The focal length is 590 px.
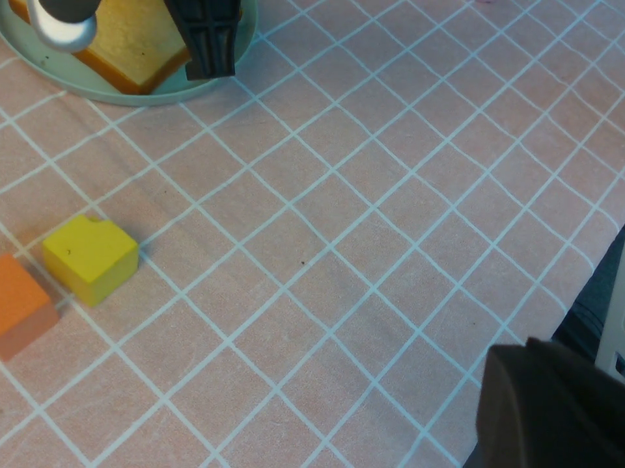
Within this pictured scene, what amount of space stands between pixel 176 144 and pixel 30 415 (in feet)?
0.674

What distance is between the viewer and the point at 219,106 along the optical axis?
455 millimetres

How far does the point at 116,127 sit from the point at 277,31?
0.598 feet

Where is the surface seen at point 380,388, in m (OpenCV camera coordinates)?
(0.044, 0.100, 0.379)

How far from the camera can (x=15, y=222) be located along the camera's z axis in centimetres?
35.5

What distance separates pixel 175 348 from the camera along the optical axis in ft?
1.139

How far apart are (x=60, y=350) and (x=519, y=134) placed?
0.423 meters

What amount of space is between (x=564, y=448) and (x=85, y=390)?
289 mm

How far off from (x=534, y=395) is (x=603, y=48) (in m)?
0.655

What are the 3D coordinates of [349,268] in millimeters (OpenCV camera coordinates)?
(26, 25, 419)

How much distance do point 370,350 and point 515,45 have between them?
1.242 feet

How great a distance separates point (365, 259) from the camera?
42.7cm

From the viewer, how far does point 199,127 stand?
0.438 metres

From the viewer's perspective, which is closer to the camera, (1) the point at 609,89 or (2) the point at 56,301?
(2) the point at 56,301

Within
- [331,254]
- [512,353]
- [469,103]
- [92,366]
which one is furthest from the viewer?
[469,103]

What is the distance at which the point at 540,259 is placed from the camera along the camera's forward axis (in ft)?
1.563

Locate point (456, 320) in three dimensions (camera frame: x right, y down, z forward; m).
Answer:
(0.103, 0.062, 0.426)

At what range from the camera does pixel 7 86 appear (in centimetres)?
39.9

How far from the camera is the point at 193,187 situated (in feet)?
1.345

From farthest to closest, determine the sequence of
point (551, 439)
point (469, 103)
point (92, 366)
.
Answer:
point (469, 103) > point (92, 366) > point (551, 439)

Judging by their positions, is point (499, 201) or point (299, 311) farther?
point (499, 201)

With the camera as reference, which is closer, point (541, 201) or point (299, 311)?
point (299, 311)

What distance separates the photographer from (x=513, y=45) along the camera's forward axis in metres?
0.602
